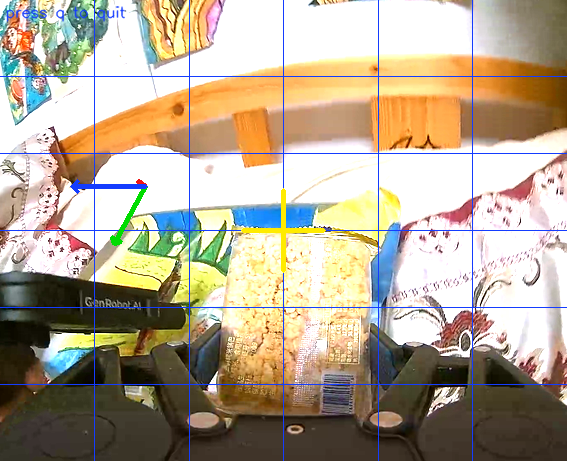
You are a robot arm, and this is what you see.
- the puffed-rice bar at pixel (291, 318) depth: 5.2 inches
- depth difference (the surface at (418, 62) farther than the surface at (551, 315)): 6.7 inches
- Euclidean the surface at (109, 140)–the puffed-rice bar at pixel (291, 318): 20.6 inches
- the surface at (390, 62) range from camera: 12.7 inches
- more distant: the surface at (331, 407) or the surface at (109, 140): the surface at (109, 140)
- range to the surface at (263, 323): 5.1 inches
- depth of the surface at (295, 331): 5.0 inches
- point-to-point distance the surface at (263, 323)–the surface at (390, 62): 13.4 inches
